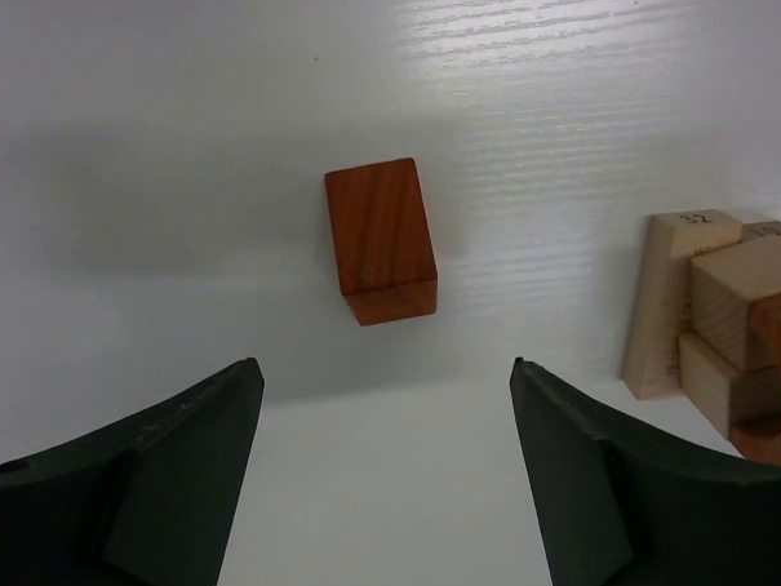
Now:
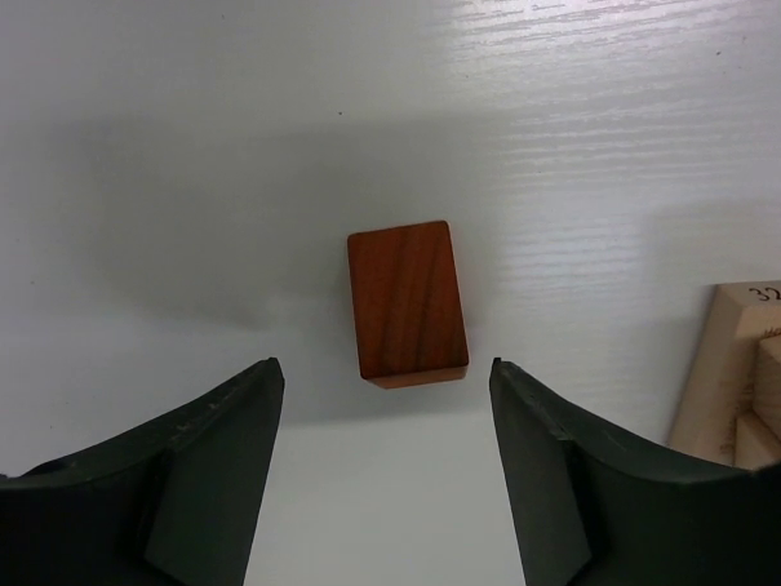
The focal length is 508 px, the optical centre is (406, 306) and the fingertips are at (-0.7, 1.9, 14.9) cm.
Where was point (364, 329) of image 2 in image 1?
[342, 251]
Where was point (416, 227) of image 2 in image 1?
[386, 164]
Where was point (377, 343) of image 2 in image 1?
[354, 262]
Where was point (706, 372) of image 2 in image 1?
[650, 296]
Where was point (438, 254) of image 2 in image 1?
[406, 186]
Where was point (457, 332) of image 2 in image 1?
[426, 250]
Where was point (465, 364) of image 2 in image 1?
[434, 278]
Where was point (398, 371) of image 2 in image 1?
[374, 287]
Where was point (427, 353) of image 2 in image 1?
[400, 270]
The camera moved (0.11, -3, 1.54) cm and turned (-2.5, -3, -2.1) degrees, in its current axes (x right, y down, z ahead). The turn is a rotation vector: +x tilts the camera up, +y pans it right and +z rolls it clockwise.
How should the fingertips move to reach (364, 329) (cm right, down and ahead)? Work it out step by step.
Same point in image 1: (342, 251)
Lens distortion: small
Without the rotation = (342, 251) rotated by (2.5, 3, 2.1) degrees = (371, 227)
Disparity in y = 227 - 329 = -102 px
Pixels from centre = 227 - 306 = -79 px
Depth = (focal length * move down - pixels from centre * move ahead) / disparity = (508 * (-3) - (-79) * 1.54) / (-102) = (-1524 - (-121.66)) / (-102) = -1402.34 / (-102) = 13.7 cm
Right of the camera = (x - centre x) * depth / focal length = (364 - 406) * 13.7 / 508 = -1.1 cm
Down from the camera = (y - centre y) * depth / focal length = (329 - 306) * 13.7 / 508 = 0.6 cm
From the fingertips = (right, down, depth) - fingertips = (-1.1, 0.6, 13.7) - (-0.7, 1.9, 14.9) = (-0.4, -1.3, -1.2) cm
Would closing now pinch that exact spot? maybe
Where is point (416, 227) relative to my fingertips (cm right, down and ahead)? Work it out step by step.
Same point in image 1: (386, 164)
Lens distortion: small
Without the rotation = (386, 164) rotated by (2.5, 3, 2.1) degrees = (418, 140)
Disparity in y = 140 - 227 = -87 px
Pixels from centre = 140 - 306 = -166 px
Depth = (focal length * move down - pixels from centre * move ahead) / disparity = (508 * (-3) - (-166) * 1.54) / (-87) = (-1524 - (-255.64)) / (-87) = -1268.36 / (-87) = 14.6 cm
Right of the camera = (x - centre x) * depth / focal length = (416 - 406) * 14.6 / 508 = 0.3 cm
Down from the camera = (y - centre y) * depth / focal length = (227 - 306) * 14.6 / 508 = -2.3 cm
From the fingertips = (right, down, depth) - fingertips = (0.3, -2.3, 14.6) - (-0.7, 1.9, 14.9) = (1.0, -4.2, -0.3) cm
Would closing now pinch that exact spot? no
